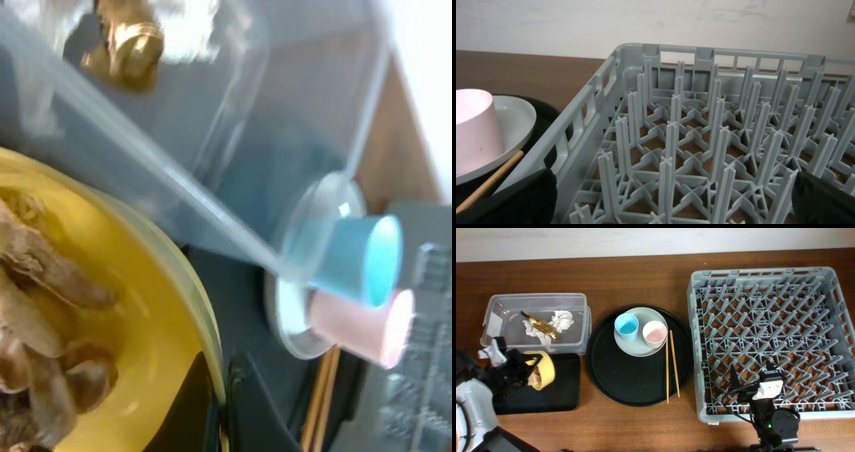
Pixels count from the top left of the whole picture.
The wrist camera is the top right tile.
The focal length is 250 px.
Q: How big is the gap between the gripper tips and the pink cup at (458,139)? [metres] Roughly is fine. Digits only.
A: 0.29
